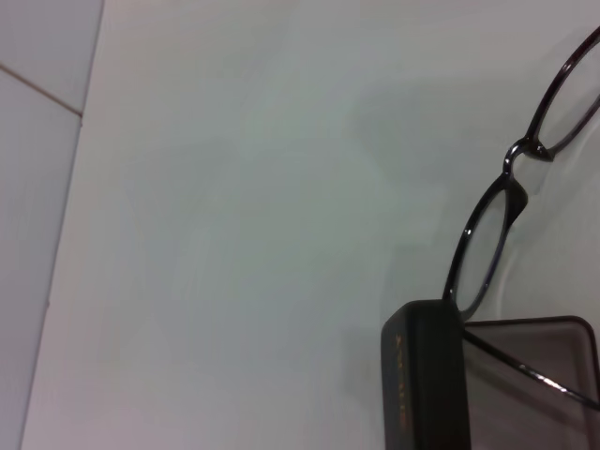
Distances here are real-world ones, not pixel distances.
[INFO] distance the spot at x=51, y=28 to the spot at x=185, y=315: 239 mm.
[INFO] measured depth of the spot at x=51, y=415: 352 mm.
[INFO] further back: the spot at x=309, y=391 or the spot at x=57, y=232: The spot at x=57, y=232.
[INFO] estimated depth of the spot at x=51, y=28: 419 mm.
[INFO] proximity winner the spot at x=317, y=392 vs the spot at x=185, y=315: The spot at x=317, y=392.
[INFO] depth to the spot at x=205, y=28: 425 mm.
